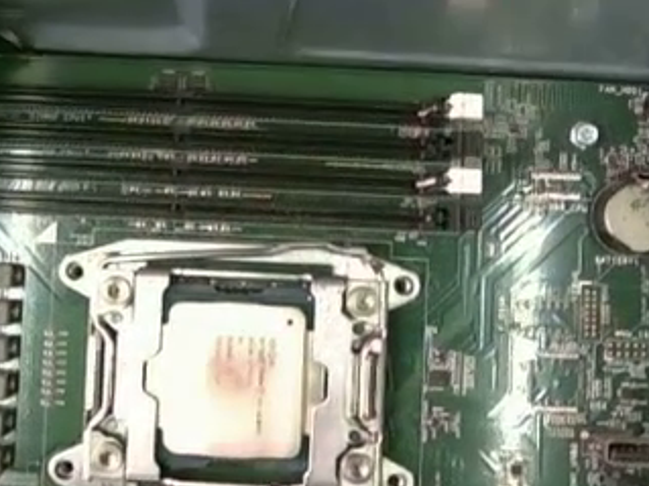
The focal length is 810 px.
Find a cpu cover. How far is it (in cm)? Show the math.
Position in the image: (371, 362)
Opposite edges: (86, 372), (385, 379)
Size in pixels = sqrt((385 - 86)**2 + (379 - 372)**2) = 299 px
Actual size ~ 8.3 cm
Distance = focal length * actual size / size in pixels = 810 * 8.3 / 299 = 22.5 cm
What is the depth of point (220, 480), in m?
0.224
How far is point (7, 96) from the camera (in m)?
0.233
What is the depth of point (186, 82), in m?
0.236
